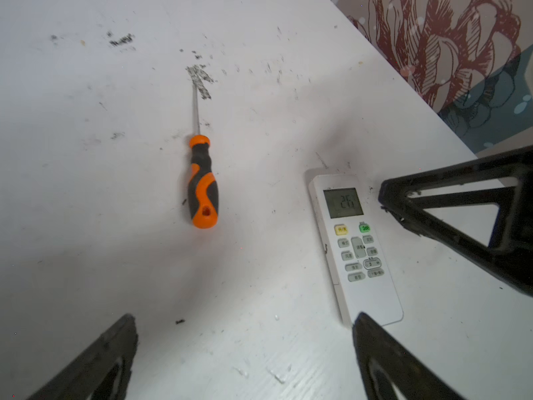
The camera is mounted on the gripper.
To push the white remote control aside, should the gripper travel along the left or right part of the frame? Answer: right
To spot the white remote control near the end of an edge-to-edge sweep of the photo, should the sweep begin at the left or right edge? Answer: left
